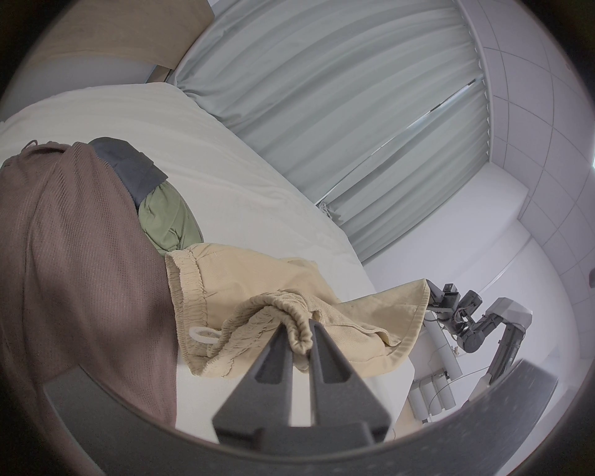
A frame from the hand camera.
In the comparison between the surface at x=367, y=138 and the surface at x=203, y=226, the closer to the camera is the surface at x=203, y=226.
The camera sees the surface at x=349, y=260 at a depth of 42 inches.
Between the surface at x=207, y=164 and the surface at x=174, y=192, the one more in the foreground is the surface at x=174, y=192.
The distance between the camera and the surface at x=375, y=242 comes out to 78 inches.
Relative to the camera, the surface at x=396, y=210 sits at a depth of 65 inches.
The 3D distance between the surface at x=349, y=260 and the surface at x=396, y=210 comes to 43 inches.
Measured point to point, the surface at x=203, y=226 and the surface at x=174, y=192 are 3 inches apart.
